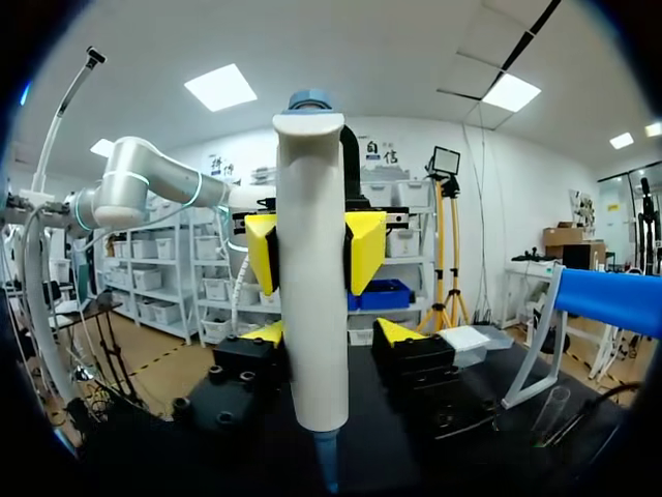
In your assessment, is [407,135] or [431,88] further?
[407,135]

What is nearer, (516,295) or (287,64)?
(287,64)

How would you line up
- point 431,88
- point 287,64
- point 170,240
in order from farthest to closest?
point 170,240 > point 431,88 > point 287,64

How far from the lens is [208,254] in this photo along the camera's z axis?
1907 mm

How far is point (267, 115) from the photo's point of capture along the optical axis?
223.4 cm

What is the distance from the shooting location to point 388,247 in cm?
180.0

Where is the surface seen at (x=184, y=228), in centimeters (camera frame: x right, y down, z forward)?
(-186.7, -16.4, 224.2)

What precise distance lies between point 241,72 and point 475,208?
2.89 m

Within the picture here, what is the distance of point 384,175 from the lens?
229.3 cm

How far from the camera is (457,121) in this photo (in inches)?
87.37

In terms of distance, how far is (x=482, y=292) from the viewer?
2.18 meters

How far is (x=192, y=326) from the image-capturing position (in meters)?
2.06

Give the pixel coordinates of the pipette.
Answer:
(311,269)

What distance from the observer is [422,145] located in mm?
2286

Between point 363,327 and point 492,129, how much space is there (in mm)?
3133

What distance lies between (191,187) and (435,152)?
1625 millimetres

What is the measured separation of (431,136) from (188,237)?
3316 millimetres

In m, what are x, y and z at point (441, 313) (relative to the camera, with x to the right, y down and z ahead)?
(0.872, 0.590, 1.583)
